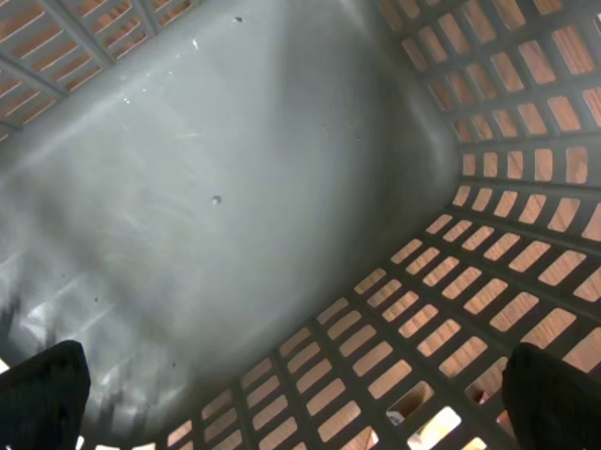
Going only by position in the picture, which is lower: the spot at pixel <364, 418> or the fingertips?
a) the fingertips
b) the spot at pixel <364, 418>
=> b)
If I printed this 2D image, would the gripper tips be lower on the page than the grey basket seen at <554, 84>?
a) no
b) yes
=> b)
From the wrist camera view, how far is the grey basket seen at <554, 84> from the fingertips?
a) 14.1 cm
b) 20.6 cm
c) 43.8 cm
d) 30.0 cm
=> b)
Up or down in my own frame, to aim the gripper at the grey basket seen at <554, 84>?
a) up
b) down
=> a)
